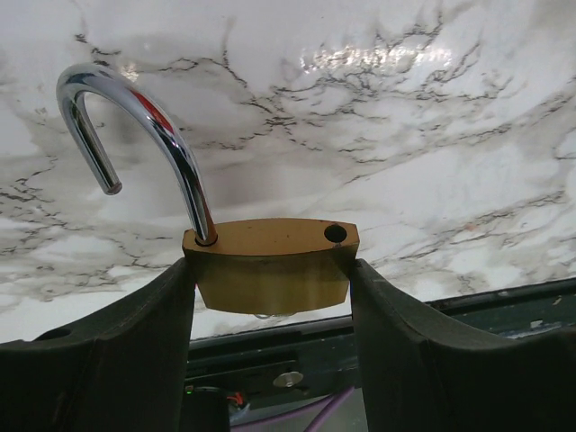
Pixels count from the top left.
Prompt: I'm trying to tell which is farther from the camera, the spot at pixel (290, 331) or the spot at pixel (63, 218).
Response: spot at pixel (290, 331)

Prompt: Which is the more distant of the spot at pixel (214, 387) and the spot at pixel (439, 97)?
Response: spot at pixel (214, 387)

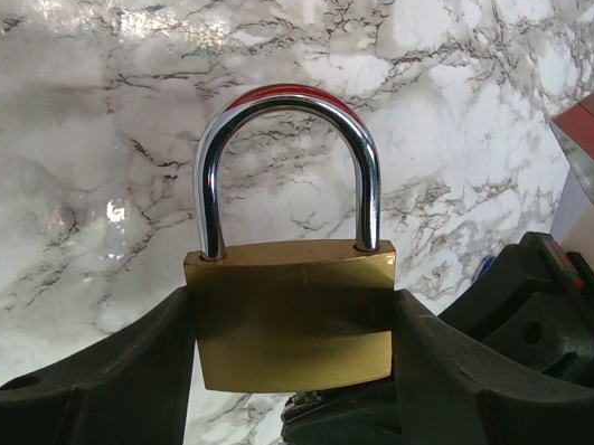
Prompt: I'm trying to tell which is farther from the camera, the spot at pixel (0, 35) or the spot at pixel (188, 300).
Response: spot at pixel (0, 35)

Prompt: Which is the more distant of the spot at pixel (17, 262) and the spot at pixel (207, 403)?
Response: spot at pixel (207, 403)

